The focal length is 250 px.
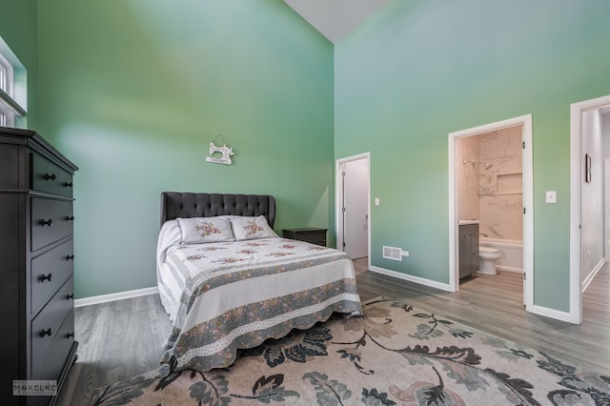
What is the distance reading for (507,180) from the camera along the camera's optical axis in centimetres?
501

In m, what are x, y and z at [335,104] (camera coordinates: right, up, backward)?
(0.62, 1.99, -5.09)

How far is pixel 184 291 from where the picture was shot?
70.8 inches

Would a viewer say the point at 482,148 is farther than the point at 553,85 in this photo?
Yes

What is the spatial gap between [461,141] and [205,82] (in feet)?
15.0

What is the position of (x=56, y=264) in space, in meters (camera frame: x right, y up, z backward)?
(-1.37, -0.34, -1.39)

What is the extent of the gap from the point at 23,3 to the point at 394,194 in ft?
15.3

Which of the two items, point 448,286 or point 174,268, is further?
point 448,286

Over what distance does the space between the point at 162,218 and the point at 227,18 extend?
3.12 m

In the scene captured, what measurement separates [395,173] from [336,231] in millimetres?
1712

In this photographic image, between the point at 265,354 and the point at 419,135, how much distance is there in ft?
11.1

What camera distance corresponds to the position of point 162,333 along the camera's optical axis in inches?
88.6

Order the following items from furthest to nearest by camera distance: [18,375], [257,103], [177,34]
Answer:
[257,103]
[177,34]
[18,375]

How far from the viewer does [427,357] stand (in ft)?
6.05

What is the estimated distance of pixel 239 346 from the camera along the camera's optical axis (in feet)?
6.02

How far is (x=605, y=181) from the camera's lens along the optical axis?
4.89m

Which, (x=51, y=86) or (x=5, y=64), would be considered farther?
(x=51, y=86)

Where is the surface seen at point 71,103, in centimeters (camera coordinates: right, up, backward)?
(-261, 112, -283)

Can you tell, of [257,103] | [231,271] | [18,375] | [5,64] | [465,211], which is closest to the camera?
[18,375]

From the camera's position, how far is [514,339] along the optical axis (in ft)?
6.87

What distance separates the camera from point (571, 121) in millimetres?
2414

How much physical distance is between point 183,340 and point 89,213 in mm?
2243

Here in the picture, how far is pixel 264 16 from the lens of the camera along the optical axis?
166 inches
